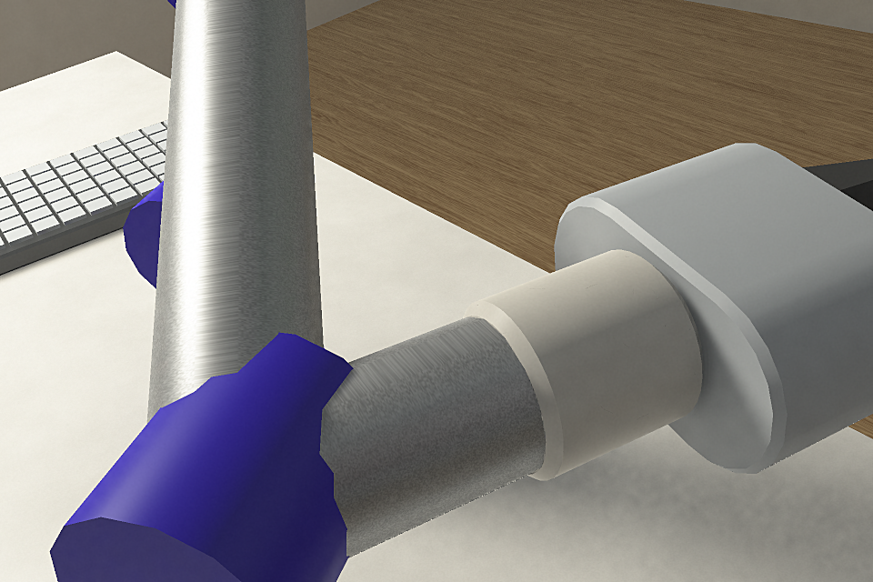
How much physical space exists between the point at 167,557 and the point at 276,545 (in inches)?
0.82

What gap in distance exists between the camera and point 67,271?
651 millimetres

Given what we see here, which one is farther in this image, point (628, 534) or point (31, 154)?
point (31, 154)

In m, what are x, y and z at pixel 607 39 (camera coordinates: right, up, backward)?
(0.579, 0.854, -3.285)

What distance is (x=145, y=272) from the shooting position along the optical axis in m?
0.439

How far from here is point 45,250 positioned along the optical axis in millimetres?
665

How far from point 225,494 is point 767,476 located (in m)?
0.309

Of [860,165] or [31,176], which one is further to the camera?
[31,176]

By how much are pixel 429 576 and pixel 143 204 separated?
7.88 inches

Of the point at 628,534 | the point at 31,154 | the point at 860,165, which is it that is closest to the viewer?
the point at 860,165

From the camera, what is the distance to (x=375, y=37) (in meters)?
3.563

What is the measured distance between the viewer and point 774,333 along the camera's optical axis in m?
0.228

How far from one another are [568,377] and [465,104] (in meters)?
2.825

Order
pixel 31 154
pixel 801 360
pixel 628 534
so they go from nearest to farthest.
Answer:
pixel 801 360, pixel 628 534, pixel 31 154

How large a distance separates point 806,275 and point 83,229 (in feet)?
1.808

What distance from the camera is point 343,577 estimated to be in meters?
0.413

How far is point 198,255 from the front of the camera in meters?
0.239

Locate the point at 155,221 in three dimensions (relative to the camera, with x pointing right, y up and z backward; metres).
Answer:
(-0.122, 0.030, -0.418)

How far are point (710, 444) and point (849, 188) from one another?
9.9cm

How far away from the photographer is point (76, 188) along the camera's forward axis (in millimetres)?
714

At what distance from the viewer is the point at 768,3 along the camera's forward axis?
3.274 meters

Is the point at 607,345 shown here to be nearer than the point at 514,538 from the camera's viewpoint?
Yes

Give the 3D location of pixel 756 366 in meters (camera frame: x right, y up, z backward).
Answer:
(0.075, -0.018, -0.229)
